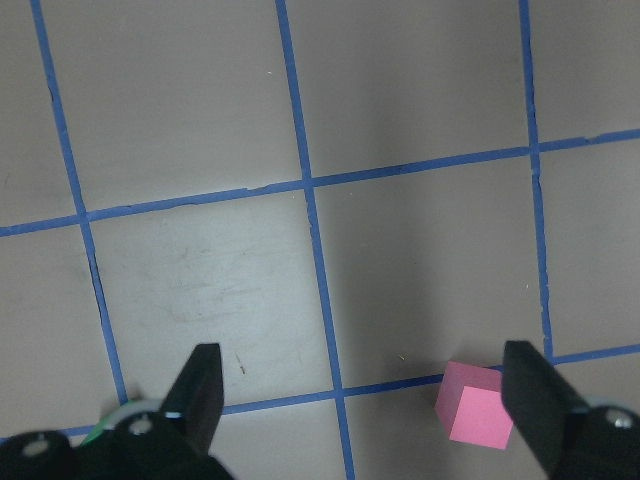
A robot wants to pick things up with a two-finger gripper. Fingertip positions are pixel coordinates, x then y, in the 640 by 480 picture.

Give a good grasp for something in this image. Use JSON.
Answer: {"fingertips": [[437, 397], [509, 407]]}

